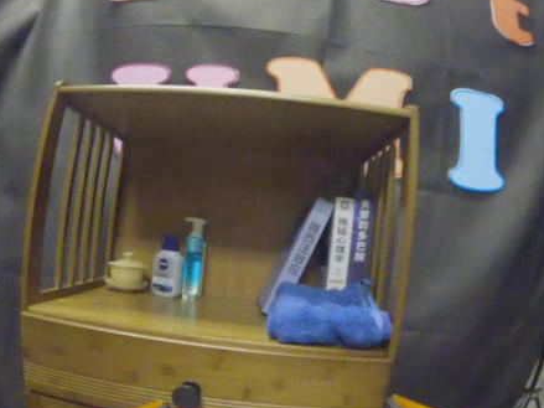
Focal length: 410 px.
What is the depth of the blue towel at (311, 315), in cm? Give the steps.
Real size ~ 16.7 cm
Endpoints: (268, 315), (388, 315)
Apparent size = 388 - 268 = 120 px
Depth = focal length * real size / apparent size = 410 * 16.7 / 120 = 57.1 cm
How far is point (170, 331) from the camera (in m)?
0.548
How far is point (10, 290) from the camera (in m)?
0.821
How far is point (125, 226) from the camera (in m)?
0.897
